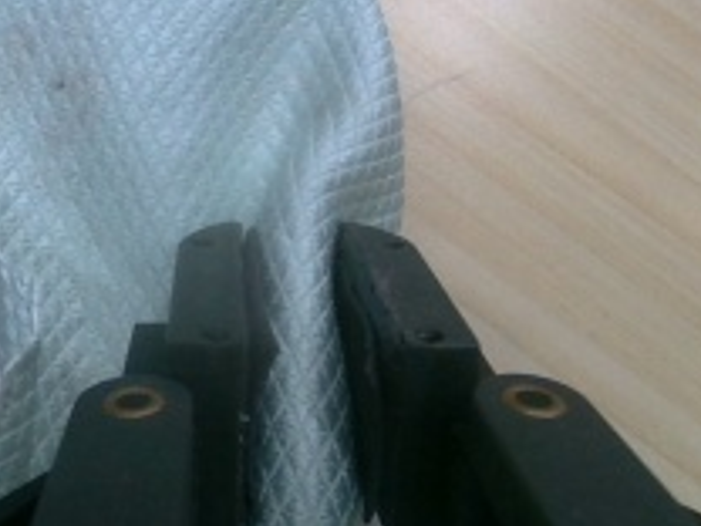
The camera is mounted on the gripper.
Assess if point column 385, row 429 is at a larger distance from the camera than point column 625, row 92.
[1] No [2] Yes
[1] No
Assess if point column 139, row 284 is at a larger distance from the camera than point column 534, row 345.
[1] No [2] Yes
[1] No
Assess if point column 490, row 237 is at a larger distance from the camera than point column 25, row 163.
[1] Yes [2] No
[1] Yes
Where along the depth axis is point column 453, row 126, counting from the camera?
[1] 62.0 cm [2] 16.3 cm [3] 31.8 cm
[2] 16.3 cm
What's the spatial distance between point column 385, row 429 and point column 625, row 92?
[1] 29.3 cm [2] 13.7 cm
[2] 13.7 cm
